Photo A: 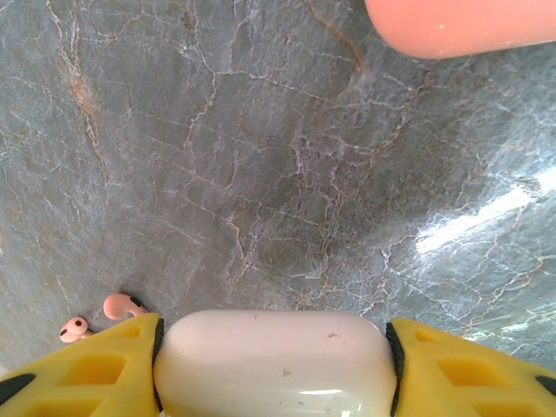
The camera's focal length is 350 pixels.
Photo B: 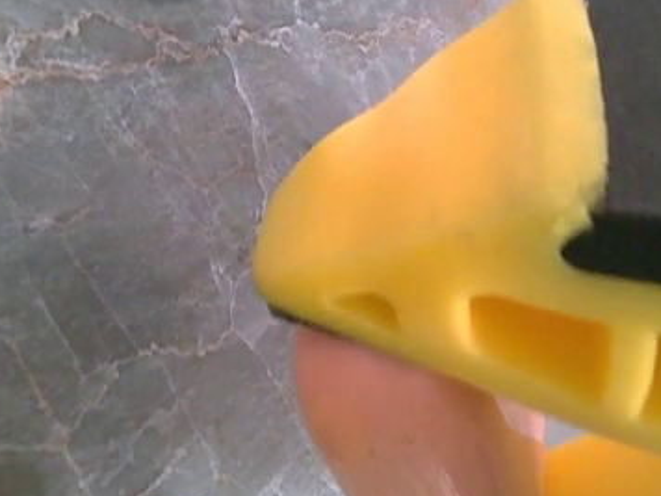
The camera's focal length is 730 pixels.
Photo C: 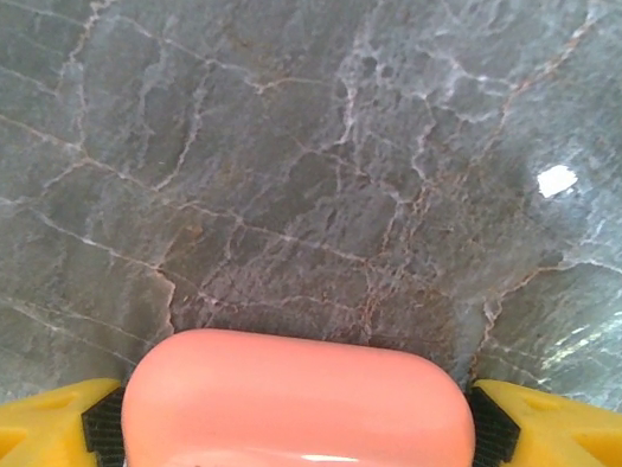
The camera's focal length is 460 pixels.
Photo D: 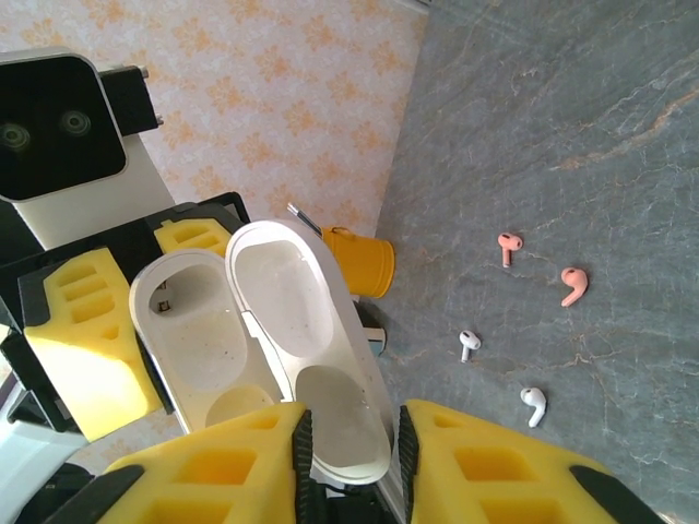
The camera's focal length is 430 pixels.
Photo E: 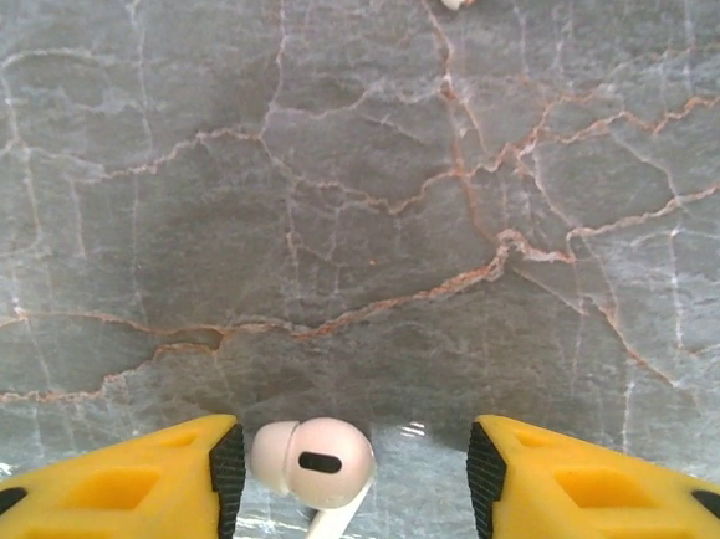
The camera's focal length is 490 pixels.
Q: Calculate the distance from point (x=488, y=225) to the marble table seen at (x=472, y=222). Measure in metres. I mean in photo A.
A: 0.004
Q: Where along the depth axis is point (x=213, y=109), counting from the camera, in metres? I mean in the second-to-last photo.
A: 0.683
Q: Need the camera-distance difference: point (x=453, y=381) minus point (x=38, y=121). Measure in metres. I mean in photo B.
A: -0.047
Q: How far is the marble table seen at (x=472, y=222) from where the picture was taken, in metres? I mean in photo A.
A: 0.099
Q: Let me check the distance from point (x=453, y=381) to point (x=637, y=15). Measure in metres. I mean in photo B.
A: 0.037
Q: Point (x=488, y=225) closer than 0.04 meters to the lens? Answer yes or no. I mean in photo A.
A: no
